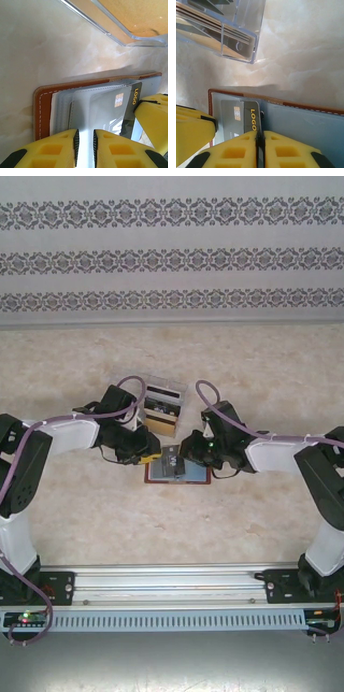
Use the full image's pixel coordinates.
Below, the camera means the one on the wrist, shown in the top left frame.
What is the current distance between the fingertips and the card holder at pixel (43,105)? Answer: about 3.8 cm
